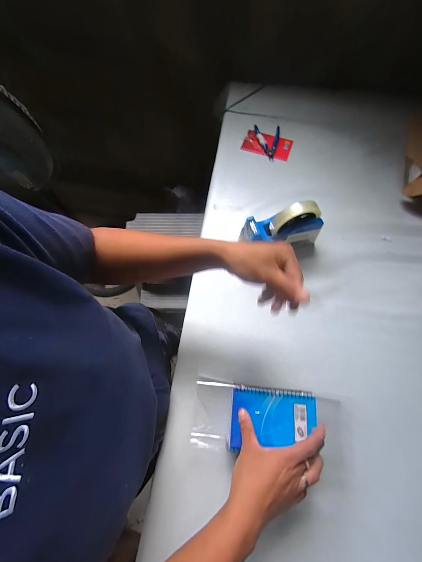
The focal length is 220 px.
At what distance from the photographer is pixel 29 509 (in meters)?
0.146

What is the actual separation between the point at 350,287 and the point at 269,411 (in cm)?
30.9

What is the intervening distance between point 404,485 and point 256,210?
0.575 meters

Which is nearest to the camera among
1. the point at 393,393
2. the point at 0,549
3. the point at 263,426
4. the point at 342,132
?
the point at 0,549

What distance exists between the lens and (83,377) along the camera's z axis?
19.2 centimetres

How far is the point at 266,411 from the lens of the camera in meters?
0.350

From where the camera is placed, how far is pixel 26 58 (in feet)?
2.126

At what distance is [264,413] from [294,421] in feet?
0.152

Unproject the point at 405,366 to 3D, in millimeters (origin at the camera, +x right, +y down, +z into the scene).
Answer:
(380, 168, 439)

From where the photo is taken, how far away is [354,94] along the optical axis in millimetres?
661

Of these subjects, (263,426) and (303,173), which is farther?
(303,173)

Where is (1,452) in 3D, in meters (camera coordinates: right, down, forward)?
(-0.130, 0.107, 0.140)

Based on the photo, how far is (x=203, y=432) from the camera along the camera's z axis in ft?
1.267

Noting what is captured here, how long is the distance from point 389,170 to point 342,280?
1.080 feet

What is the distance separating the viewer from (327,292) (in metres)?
0.474

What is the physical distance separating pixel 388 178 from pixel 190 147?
28.19 inches

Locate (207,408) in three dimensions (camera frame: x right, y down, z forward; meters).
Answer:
(-0.007, 0.228, 0.401)

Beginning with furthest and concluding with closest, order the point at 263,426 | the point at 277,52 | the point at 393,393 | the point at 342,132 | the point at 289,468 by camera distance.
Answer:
the point at 342,132 → the point at 277,52 → the point at 393,393 → the point at 263,426 → the point at 289,468

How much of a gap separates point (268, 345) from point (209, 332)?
0.120 metres

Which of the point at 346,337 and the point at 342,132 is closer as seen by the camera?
the point at 346,337

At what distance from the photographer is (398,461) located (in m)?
0.377

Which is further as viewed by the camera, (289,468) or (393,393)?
(393,393)

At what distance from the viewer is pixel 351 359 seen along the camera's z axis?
0.434 metres
